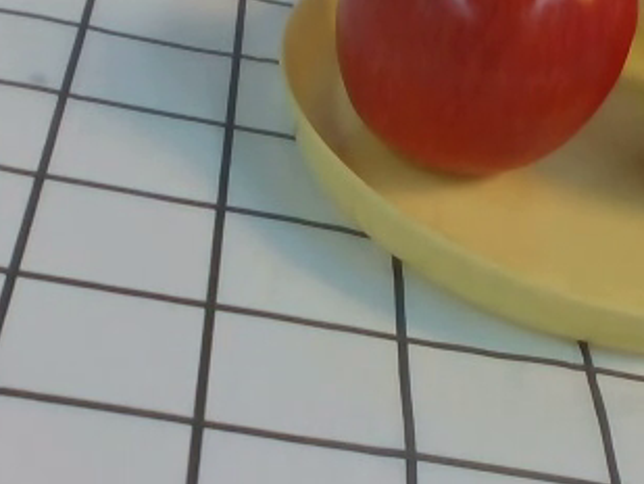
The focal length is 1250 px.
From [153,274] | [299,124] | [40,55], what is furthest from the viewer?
[40,55]

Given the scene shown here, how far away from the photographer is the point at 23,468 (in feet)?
0.83

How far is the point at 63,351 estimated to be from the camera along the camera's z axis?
0.929 ft

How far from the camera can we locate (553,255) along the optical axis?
0.35m

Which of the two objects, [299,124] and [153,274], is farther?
[299,124]

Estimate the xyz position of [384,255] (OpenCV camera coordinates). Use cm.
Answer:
(1.7, 0.4, 33.5)

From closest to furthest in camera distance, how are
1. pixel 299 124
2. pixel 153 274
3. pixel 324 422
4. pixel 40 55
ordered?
1. pixel 324 422
2. pixel 153 274
3. pixel 299 124
4. pixel 40 55

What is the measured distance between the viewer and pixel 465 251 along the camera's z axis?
30.9 centimetres

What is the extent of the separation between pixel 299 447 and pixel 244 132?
121 mm

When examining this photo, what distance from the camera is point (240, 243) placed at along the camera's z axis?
1.074 ft

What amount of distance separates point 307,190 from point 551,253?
69mm

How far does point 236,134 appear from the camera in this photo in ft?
1.20

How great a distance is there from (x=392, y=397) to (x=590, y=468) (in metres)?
0.05

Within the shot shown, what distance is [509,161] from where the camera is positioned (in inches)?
13.73

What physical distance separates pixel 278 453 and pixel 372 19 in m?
0.12

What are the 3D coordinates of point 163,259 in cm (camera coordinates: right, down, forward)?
(-4.0, 0.4, 31.6)

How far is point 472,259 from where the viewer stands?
308mm

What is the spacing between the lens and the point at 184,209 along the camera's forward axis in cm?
33.3

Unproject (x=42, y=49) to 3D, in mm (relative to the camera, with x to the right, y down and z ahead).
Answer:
(-84, -58, 380)

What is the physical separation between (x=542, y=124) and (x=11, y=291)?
0.472ft

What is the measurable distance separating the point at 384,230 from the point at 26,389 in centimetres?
10.3

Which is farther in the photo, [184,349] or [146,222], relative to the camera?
[146,222]
